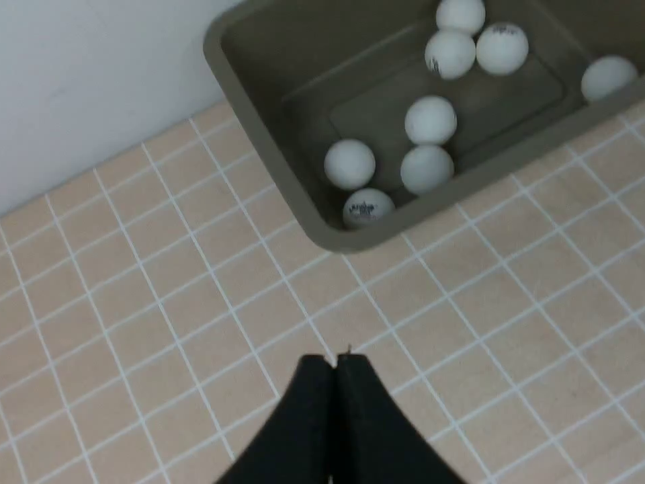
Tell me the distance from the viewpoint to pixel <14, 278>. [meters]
0.510 meters
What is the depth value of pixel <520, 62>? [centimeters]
48.3 centimeters
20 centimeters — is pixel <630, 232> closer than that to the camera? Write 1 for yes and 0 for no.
0
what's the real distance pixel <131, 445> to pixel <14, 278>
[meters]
0.182 meters
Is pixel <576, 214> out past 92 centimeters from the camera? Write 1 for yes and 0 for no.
0
